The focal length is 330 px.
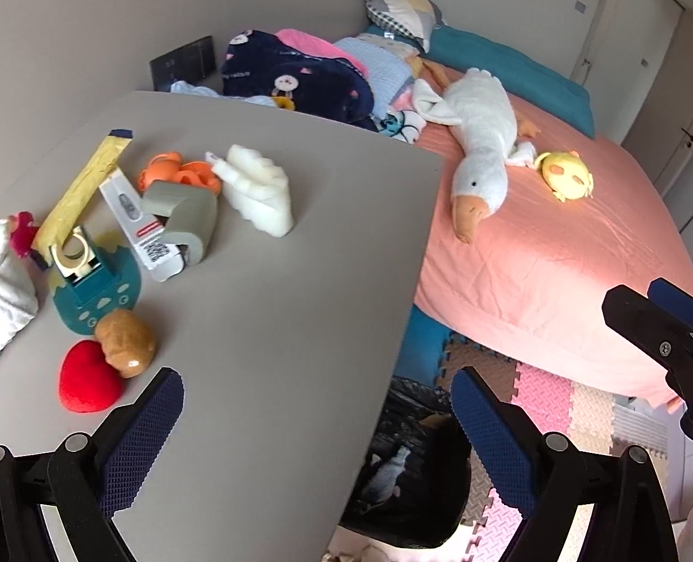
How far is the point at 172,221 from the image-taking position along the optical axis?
21.3 cm

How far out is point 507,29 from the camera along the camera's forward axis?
1922 mm

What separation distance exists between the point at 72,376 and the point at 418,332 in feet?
3.427

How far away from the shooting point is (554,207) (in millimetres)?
874

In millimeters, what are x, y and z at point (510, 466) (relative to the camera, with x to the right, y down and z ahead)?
(43, 46, 67)

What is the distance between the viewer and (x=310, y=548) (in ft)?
0.460

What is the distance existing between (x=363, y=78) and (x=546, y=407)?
1165 millimetres

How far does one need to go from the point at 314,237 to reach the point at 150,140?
25.2cm

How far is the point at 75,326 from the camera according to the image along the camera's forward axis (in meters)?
0.185

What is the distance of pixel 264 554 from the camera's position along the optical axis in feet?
0.438

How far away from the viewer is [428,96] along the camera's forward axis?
0.912 m

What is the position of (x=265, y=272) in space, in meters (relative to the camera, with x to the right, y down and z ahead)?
(-0.059, -0.007, 0.240)

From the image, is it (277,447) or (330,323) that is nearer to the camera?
(277,447)

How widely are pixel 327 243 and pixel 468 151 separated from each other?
0.748 metres

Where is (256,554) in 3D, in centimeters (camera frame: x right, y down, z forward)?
(-4.6, 15.1, 13.2)

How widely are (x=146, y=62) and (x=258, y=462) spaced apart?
603mm

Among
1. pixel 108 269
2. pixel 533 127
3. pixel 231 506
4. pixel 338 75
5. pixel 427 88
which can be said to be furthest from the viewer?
pixel 533 127

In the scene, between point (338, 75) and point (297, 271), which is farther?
point (338, 75)

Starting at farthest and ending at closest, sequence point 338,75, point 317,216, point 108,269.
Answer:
point 338,75 → point 317,216 → point 108,269

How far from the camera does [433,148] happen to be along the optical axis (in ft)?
2.929

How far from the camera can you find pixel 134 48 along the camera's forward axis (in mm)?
358

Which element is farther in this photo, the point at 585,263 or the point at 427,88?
the point at 427,88

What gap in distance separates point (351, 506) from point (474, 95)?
1243mm
